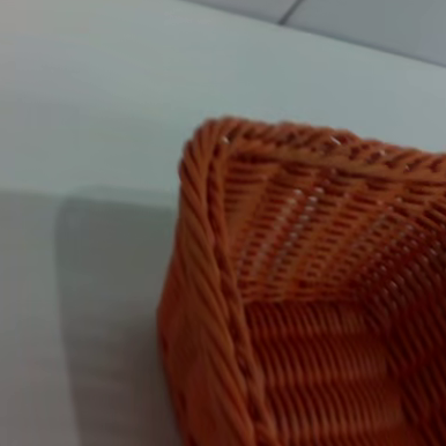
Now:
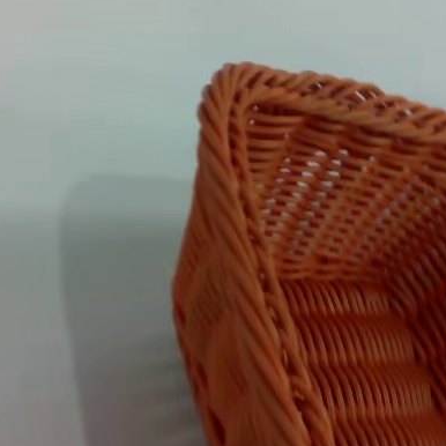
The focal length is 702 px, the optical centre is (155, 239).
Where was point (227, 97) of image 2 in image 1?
moved
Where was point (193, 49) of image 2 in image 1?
[235, 74]
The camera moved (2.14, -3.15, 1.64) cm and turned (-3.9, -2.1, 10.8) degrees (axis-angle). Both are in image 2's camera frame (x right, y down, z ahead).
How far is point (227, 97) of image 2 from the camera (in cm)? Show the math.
Match in image 1: it moved, so can't triangulate
Depth by eye: about 24.8 cm
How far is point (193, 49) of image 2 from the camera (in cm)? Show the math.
Match in image 1: (235, 74)
Lens distortion: small
With the camera's turn undone = (235, 74) rotated by (3.9, 2.1, -10.8) degrees = (225, 7)
Disparity in y = 7 - 49 = -42 px
Pixels from centre = 7 - 239 = -232 px
Depth = (focal length * move down - pixels from centre * move ahead) / disparity = (702 * (-3.15) - (-232) * 1.64) / (-42) = (-2211.3 - (-380.48)) / (-42) = -1830.82 / (-42) = 43.6 cm
